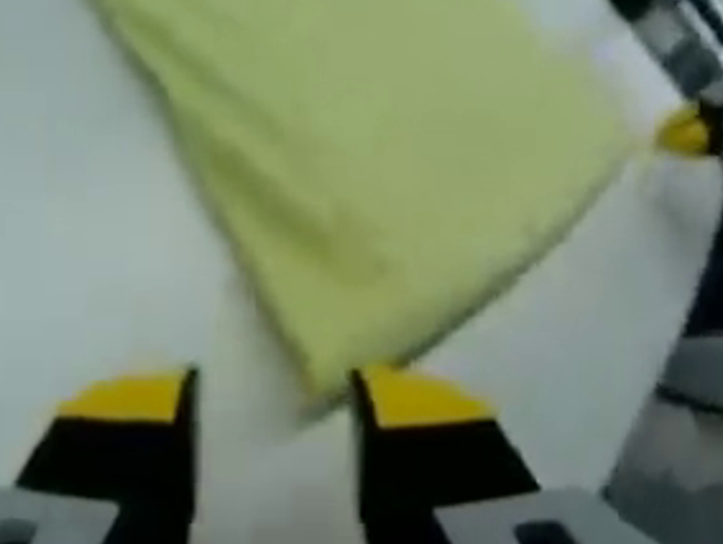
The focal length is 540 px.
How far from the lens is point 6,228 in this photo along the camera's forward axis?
0.457 ft

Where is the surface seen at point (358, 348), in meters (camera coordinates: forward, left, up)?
(0.194, 0.000, -0.027)

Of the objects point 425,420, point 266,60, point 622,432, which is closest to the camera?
point 425,420

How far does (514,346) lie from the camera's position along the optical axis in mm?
249

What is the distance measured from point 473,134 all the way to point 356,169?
0.103 m

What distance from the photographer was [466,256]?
24.9cm

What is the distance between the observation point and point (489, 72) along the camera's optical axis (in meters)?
0.350

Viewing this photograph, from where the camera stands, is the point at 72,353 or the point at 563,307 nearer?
the point at 72,353

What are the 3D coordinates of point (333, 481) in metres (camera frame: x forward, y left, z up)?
(0.171, 0.007, -0.070)

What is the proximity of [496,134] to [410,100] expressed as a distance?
7.0 centimetres

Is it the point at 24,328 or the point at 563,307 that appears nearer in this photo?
the point at 24,328

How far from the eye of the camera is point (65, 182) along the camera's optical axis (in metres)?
0.156

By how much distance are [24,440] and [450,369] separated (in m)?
0.158

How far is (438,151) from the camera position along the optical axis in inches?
10.65

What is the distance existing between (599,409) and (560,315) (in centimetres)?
5.7

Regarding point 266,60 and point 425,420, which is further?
point 266,60

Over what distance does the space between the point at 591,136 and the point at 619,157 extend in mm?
43

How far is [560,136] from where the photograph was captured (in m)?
0.371

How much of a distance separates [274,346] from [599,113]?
401 millimetres

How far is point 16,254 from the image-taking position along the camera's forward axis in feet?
0.455

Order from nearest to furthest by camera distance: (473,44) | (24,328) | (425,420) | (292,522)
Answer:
1. (425,420)
2. (24,328)
3. (292,522)
4. (473,44)

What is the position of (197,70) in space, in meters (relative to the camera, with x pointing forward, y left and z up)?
(0.198, 0.065, 0.079)

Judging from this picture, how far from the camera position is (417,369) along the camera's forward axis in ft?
0.690
